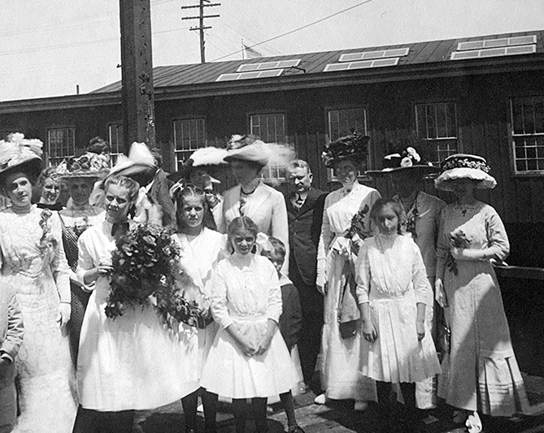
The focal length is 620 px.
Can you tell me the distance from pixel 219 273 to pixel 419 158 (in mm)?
2195

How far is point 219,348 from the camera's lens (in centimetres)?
430

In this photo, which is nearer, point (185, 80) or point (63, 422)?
point (63, 422)

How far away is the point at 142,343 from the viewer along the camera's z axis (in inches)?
156

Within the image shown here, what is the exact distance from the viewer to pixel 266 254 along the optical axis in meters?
4.97

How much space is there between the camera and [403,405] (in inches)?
207

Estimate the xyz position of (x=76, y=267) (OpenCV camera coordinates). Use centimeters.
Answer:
(-156, 40, 478)

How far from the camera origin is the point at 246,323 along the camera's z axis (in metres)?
4.30

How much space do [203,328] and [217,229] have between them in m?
1.81

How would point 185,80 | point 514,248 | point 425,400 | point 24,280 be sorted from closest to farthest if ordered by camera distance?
1. point 24,280
2. point 425,400
3. point 514,248
4. point 185,80

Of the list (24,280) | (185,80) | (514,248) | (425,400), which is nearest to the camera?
(24,280)

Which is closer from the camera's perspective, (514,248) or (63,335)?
(63,335)

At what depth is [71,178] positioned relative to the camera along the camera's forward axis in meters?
5.17

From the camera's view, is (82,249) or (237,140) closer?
(82,249)

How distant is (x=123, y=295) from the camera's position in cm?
392

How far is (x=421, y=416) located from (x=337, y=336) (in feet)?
3.24

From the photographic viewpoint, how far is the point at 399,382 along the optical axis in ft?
16.0

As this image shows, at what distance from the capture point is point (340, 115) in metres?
18.6

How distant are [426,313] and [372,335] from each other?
450 mm

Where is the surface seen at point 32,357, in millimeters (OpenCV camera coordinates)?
(-1582, 933, 3899)

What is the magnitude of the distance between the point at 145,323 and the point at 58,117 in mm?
18620

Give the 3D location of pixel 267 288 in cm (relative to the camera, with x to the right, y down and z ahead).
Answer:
(-3, 52, 444)

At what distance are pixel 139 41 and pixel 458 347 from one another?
3.68 meters
